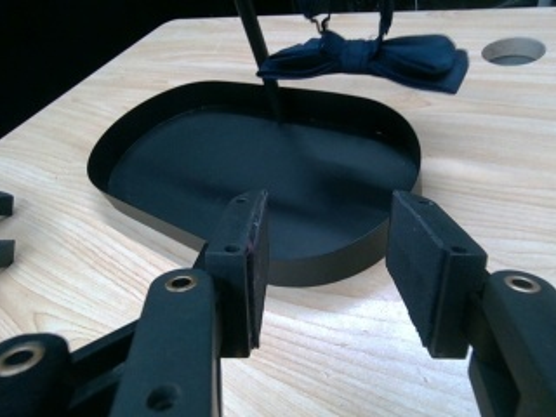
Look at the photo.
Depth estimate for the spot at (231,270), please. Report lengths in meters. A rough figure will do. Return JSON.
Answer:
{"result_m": 0.07}
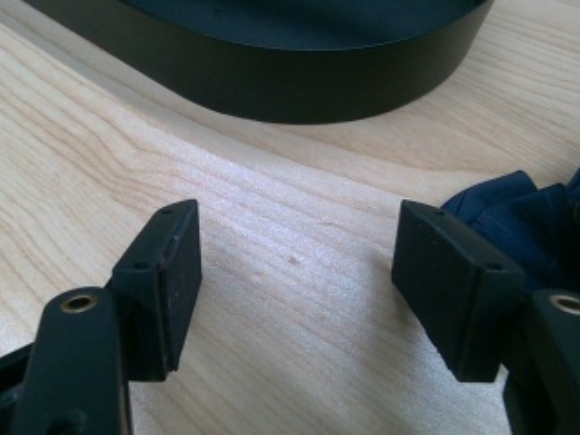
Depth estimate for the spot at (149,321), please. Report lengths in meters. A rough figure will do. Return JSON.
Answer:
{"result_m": 0.07}
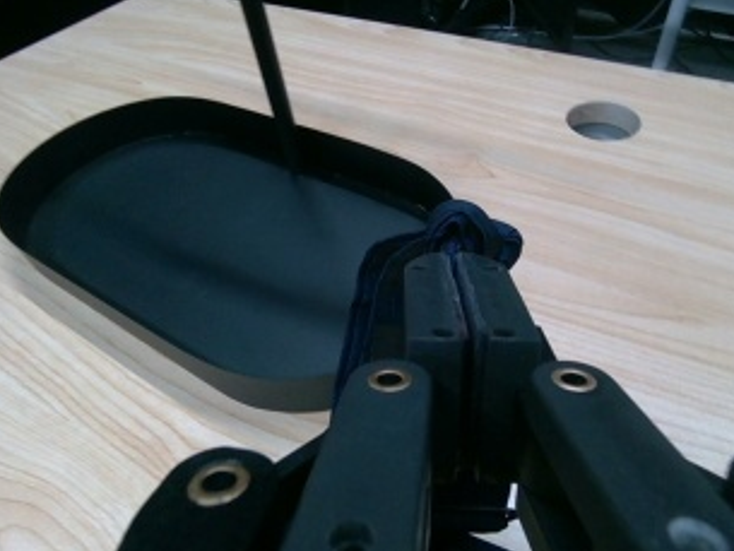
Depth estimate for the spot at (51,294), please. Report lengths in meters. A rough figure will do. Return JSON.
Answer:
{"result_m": 0.31}
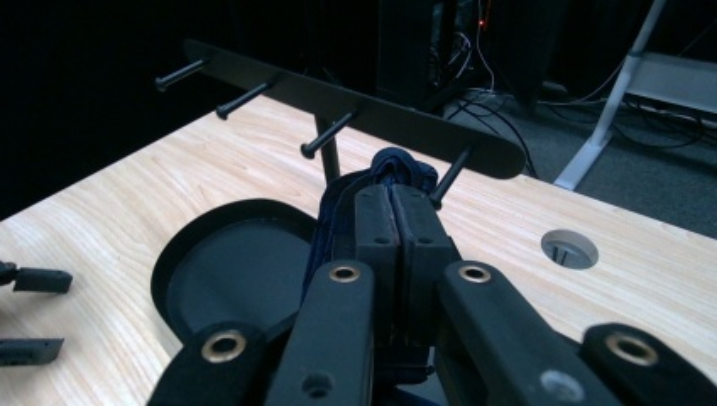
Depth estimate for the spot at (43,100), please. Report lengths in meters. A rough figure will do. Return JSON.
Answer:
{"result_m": 0.88}
